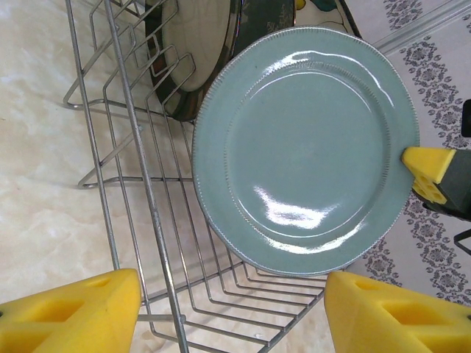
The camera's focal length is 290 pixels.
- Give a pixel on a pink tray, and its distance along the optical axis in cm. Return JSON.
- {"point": null, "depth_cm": null}
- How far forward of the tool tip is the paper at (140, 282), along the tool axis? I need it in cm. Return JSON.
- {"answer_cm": null}
